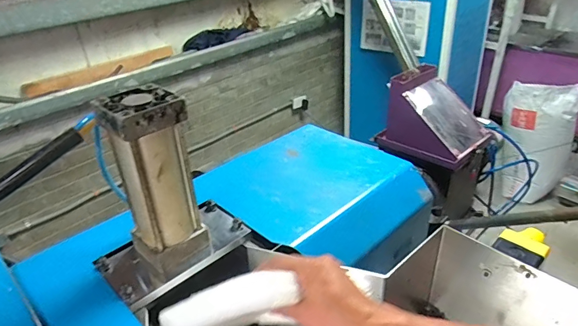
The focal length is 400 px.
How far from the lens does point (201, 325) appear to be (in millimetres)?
512

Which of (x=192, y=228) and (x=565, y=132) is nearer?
(x=192, y=228)

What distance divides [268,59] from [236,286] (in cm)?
216.7

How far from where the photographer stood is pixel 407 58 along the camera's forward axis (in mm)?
2296

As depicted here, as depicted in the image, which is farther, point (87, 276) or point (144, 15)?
point (144, 15)

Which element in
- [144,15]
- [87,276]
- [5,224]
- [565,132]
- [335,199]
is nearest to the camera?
[87,276]

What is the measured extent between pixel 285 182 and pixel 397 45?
1748 mm

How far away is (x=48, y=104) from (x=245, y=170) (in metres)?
1.180

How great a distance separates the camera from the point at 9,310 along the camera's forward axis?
552 millimetres

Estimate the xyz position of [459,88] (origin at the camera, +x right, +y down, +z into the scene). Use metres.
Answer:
(1.094, -0.478, 2.601)

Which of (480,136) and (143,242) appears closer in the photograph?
(143,242)

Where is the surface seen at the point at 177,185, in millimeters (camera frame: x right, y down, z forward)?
(-164, 34, 598)

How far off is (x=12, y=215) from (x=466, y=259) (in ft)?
6.014

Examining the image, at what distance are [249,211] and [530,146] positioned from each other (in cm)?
226.9

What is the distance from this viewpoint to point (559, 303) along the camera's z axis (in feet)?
2.011

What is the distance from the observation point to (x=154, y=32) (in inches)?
82.37

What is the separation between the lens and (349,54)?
277.2 centimetres

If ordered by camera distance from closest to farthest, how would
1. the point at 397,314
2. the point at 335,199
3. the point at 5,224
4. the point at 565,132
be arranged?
the point at 397,314, the point at 335,199, the point at 5,224, the point at 565,132

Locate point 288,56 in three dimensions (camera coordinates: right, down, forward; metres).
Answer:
(-0.002, -0.690, 2.639)

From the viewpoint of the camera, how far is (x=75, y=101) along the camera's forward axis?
1.678 metres

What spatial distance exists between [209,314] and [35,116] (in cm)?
149.7

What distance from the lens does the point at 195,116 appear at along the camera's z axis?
91.35 inches

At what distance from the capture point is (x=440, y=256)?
73.5cm
